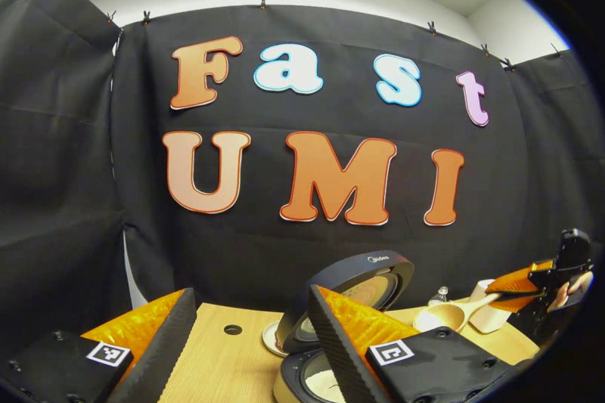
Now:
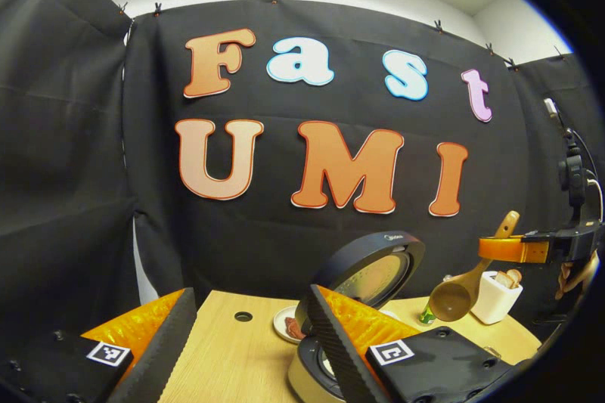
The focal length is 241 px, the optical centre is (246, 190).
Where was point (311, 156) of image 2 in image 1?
[300, 168]
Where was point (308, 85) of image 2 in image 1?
[297, 94]
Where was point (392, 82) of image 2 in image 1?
[383, 88]
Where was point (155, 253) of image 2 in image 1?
[146, 266]
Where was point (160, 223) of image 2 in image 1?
[151, 236]
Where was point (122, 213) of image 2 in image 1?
[111, 226]
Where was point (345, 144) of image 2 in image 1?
[335, 154]
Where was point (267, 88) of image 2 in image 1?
[254, 98]
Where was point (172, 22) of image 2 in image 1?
[159, 31]
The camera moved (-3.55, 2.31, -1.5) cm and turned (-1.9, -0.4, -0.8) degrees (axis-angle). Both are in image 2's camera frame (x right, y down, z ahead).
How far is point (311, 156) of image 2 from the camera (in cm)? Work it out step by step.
Match in image 1: (300, 168)
Lens distortion: too large to triangulate
Estimated depth ≈ 77.0 cm
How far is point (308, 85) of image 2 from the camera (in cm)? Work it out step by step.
Match in image 1: (297, 94)
Lens distortion: too large to triangulate
Estimated depth ≈ 74.8 cm
